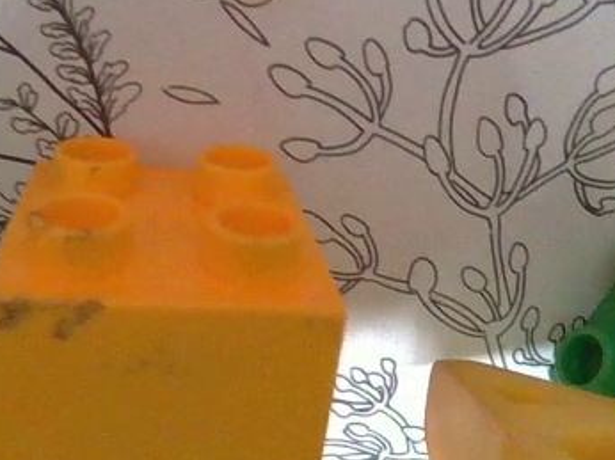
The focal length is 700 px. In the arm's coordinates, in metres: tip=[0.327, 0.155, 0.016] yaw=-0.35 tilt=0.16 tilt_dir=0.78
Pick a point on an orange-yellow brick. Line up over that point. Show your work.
Orange-yellow brick: at (157, 315)
Spot straight below the gripper: (229, 398)
Offset right in the picture: about -0.008 m
Offset up in the picture: about 0.030 m
Picture right, in the arm's axes = (cos(yaw), sin(yaw)) = (cos(-0.35), sin(-0.35)) = (0.939, -0.343)
Picture up, in the arm's axes = (-sin(yaw), cos(yaw)) = (0.343, 0.939)
Move = offset right * picture right + offset up * picture up = -0.008 * (0.939, -0.343) + 0.030 * (0.343, 0.939) = (0.003, 0.031) m
Goal = tip + move = (0.327, 0.155) + (0.003, 0.031) = (0.330, 0.186) m
Distance to move = sqrt(0.003^2 + 0.031^2) = 0.031 m
Lined up before the move (within 0.02 m)? 0.031 >= 0.02, so no
